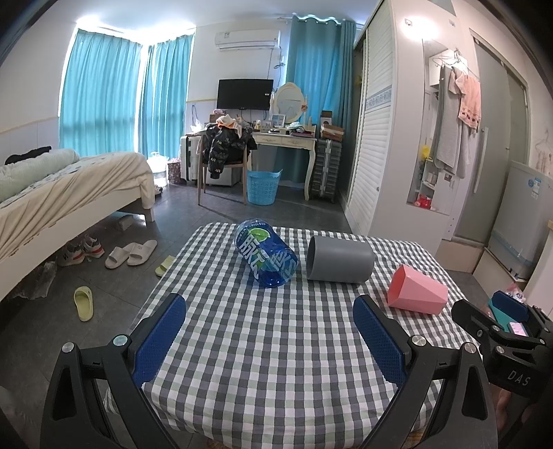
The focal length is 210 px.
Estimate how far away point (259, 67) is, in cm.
210.6
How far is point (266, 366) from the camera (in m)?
0.198
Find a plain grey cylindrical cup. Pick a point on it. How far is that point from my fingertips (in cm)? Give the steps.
Where the fingertips would meet: pixel (268, 292), depth ≈ 13.1 cm
Plain grey cylindrical cup: pixel (340, 259), depth ≈ 31.4 cm
Forward = object depth − fingertip depth = 31.4 − 13.1 = 18.3 cm
Right of the fingertips ≈ 11.2 cm
Down from the fingertips ≈ 0.0 cm
Total distance = √(forward² + right² + down²) = √(18.3² + 11.2² + 0.0²) = 21.5 cm
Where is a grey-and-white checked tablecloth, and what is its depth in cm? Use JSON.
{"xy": [276, 345], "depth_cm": 22.4}
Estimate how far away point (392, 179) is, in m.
1.071
